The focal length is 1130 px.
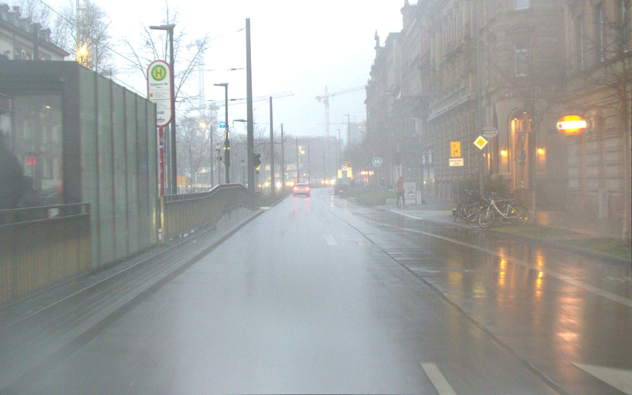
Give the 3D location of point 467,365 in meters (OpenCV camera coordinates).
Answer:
(6.19, 6.89, 45.59)

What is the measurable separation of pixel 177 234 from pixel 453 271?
83.8 feet

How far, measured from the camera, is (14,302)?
386 inches

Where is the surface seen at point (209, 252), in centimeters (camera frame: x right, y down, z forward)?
(-203, 114, 2205)

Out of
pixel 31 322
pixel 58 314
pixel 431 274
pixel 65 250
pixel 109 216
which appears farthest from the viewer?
pixel 431 274

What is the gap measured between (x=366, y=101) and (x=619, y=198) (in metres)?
11.2

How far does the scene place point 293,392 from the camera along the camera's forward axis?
26.9 feet

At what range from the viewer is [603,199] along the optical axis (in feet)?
132

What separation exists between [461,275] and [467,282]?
0.38 meters

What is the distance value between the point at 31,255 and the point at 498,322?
3502cm

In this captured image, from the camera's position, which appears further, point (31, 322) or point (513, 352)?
point (513, 352)

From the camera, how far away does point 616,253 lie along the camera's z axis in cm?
2306

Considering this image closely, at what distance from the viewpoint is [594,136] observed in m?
42.8

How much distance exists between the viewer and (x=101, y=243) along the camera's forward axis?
13.6 meters

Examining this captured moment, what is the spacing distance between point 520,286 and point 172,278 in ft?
96.1

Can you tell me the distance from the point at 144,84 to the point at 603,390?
16.7 meters

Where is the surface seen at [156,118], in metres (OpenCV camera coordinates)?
(-2.76, -1.30, 19.79)

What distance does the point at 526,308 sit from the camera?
43722 mm

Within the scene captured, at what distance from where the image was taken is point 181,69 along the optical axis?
2345cm

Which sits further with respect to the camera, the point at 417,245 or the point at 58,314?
the point at 417,245

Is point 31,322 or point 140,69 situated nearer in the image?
point 31,322

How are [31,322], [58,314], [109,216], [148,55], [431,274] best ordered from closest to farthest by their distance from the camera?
[31,322], [58,314], [109,216], [148,55], [431,274]

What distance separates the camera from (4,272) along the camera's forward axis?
9.57 m
